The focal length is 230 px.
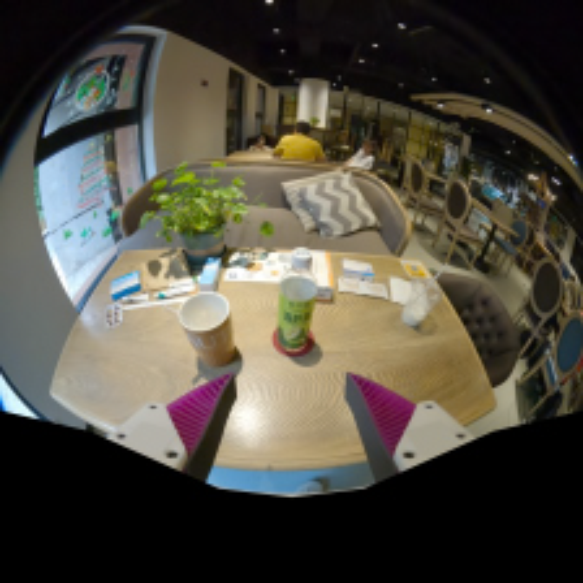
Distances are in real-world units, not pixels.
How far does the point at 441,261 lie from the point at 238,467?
9.161 ft

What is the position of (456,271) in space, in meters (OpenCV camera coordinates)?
(1.914, -0.214, 2.140)

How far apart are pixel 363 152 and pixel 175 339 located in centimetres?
294.8

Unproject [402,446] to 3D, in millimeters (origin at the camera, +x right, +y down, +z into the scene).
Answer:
(42, 61, 64)

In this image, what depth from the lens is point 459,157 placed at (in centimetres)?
419.0

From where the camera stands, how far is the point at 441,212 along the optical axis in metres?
2.494

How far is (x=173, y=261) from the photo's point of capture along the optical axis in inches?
23.91

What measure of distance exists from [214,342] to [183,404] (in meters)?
0.268

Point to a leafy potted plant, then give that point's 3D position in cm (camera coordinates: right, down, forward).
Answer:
(199, 209), at (-24.3, -20.9, 52.8)

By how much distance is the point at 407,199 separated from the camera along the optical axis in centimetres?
294.3

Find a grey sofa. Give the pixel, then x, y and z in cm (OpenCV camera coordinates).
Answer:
[266,186], at (-18.1, -72.2, 145.5)

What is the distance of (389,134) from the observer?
186.38 inches

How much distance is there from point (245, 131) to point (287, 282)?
4793 millimetres

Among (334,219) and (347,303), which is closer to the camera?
(347,303)

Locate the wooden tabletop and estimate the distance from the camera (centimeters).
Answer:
[313,391], 39.3 centimeters

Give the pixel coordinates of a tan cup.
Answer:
(209, 329)

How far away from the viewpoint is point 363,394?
113 mm

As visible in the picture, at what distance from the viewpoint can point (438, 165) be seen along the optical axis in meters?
4.971

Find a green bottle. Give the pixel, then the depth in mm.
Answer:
[298,311], 370 mm

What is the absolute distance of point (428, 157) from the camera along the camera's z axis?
4.905 m

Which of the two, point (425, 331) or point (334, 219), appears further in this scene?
point (334, 219)

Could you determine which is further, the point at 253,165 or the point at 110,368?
the point at 253,165
